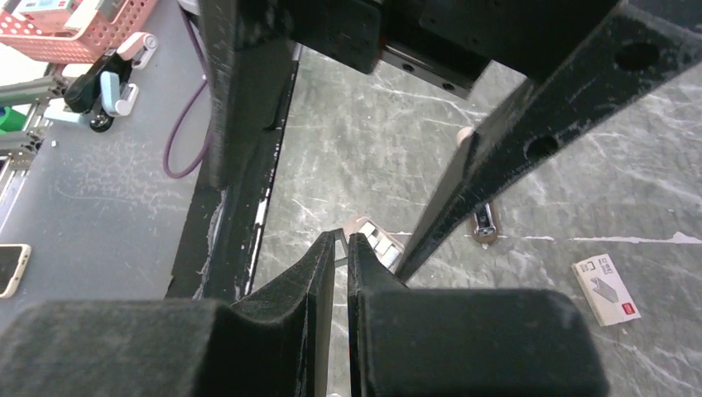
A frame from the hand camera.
Measured across, the small labelled box at (x=610, y=301) comes to 3.1 centimeters.
The image puts the small labelled box at (x=610, y=301) at a depth of 29.0 centimeters.
